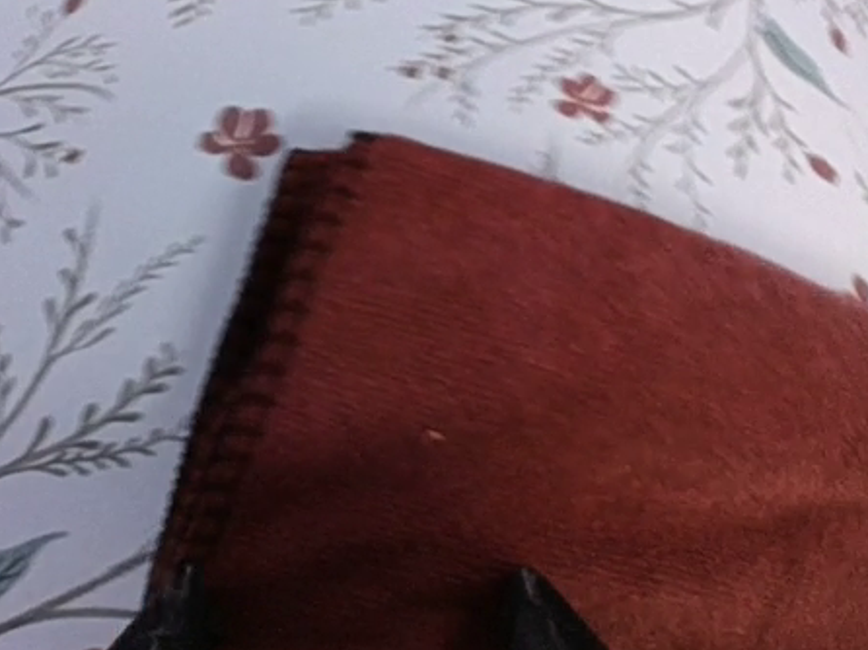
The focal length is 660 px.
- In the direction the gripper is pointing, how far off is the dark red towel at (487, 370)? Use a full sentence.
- Along the gripper's pointing direction, the dark red towel at (487, 370) lies ahead of the fingertips by 0.025 metres.
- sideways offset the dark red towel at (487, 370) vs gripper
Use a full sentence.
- The left/right displacement of the dark red towel at (487, 370) relative to the tool tip is 0.021 metres right.
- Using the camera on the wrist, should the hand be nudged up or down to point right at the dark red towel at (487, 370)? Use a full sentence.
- To be aimed dead at the dark red towel at (487, 370), I should move in my camera view up.
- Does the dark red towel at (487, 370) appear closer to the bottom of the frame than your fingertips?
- No.
